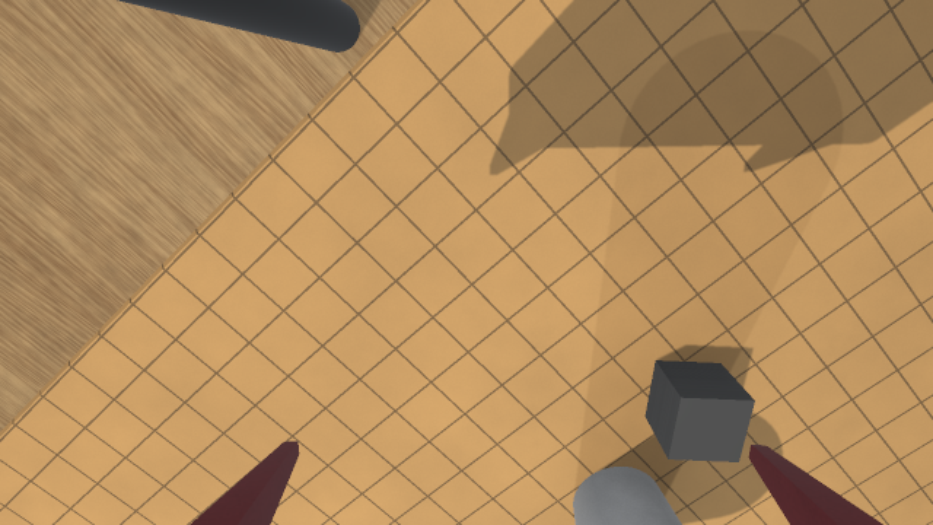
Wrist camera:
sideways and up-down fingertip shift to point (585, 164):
37 mm right, then 51 mm up
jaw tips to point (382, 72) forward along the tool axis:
131 mm
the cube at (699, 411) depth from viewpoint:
236 mm
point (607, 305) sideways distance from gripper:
53 mm right
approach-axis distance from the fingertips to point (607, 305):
139 mm
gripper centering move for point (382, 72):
51 mm left, then 89 mm up
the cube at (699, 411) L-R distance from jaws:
90 mm right
